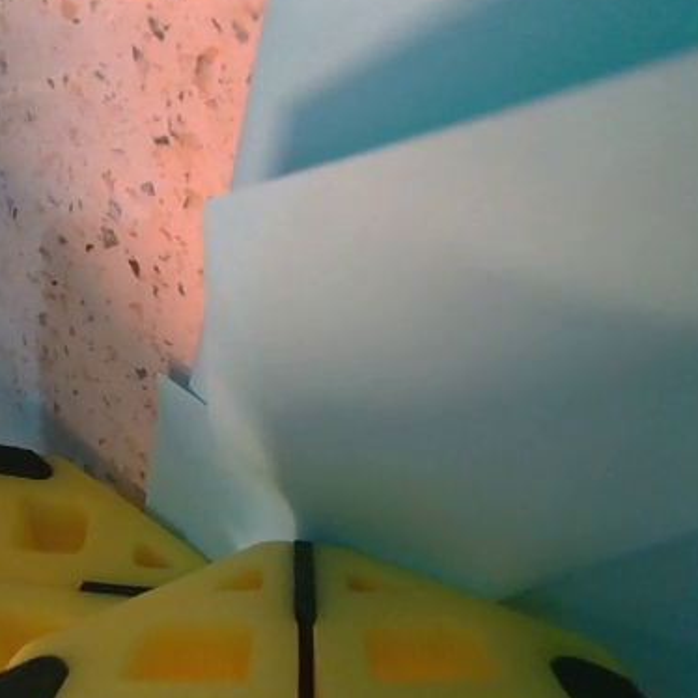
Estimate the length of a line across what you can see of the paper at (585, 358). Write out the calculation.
Real span ~ 3.9 cm
Edges: (508, 114), (644, 545)
Apparent span = sqrt((644 - 508)**2 + (545 - 114)**2) = 452 px
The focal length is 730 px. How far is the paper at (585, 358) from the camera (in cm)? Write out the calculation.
Depth = focal length * real span / apparent span = 730 * 3.9 / 452 = 6.3 cm
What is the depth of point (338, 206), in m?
0.07
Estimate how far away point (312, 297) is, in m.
0.08
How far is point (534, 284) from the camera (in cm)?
6.1
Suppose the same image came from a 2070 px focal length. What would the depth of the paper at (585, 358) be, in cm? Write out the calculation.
Depth = focal length * real span / apparent span = 2070 * 3.9 / 452 = 17.9 cm
